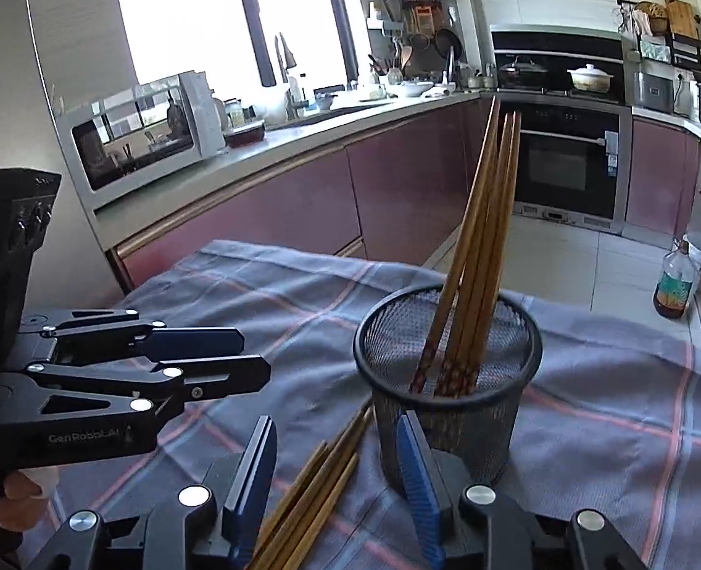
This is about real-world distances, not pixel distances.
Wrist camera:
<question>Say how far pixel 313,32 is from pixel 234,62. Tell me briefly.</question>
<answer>roughly 68 cm</answer>
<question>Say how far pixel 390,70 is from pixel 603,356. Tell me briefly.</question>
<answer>roughly 221 cm</answer>
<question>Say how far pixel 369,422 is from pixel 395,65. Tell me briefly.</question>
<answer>roughly 235 cm</answer>
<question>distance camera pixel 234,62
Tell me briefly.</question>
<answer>Maybe 146 cm.</answer>
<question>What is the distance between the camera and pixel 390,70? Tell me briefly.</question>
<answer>I'd estimate 200 cm.</answer>
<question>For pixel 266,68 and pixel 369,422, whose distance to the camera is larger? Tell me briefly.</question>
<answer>Pixel 266,68 is farther.</answer>
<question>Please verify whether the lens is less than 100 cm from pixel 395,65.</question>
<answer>No.</answer>
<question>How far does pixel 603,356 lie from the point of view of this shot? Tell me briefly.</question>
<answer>It's 25 cm away.</answer>
